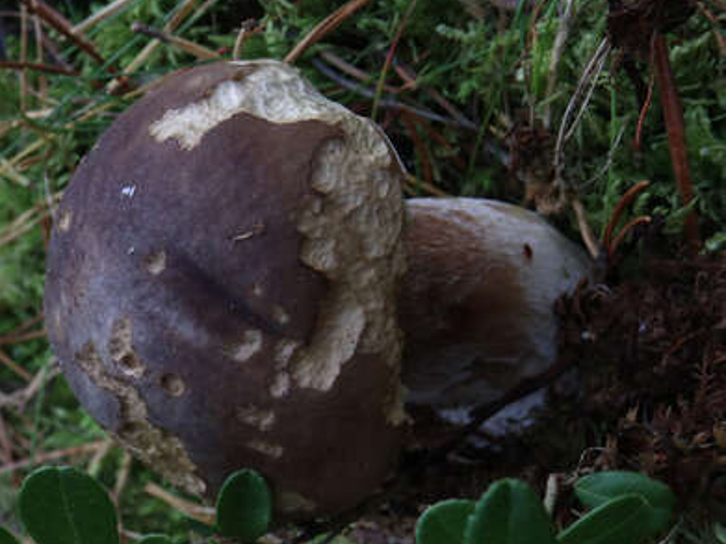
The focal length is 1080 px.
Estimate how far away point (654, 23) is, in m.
0.178
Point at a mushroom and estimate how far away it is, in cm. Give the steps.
Pixel: (249, 288)
Endpoints: (160, 84), (346, 507)
Span in the image = sqrt((346 - 160)**2 + (507 - 84)**2) = 462 px
Physical span ~ 7.3 cm
Distance = focal length * physical span / span in the image = 1080 * 7.3 / 462 = 17.1 cm
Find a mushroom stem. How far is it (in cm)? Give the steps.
Pixel: (481, 303)
Endpoints: (465, 420), (494, 201)
Span in the image = sqrt((494 - 465)**2 + (420 - 201)**2) = 221 px
Physical span ~ 4.2 cm
Distance = focal length * physical span / span in the image = 1080 * 4.2 / 221 = 20.5 cm
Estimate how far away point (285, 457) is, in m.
0.174
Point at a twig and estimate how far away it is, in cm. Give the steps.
Pixel: (674, 134)
Endpoints: (658, 32), (697, 251)
Span in the image = sqrt((697 - 658)**2 + (251 - 32)**2) = 222 px
Physical span ~ 3.8 cm
Distance = focal length * physical span / span in the image = 1080 * 3.8 / 222 = 18.5 cm
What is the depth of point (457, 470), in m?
0.214
